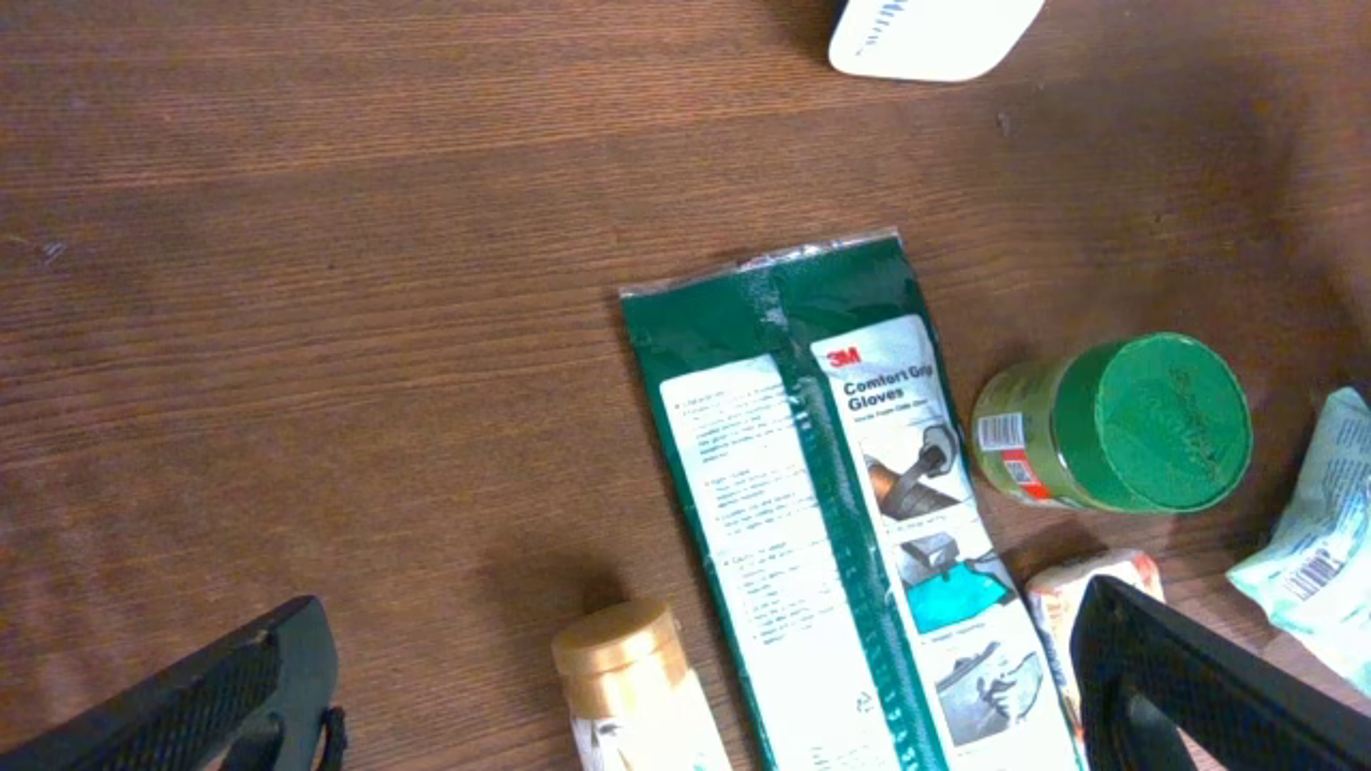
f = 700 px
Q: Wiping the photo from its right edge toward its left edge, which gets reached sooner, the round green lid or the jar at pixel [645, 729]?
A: the round green lid
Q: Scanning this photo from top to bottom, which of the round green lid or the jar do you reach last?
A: the jar
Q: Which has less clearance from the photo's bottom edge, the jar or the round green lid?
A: the jar
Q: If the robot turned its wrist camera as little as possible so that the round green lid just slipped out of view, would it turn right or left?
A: left
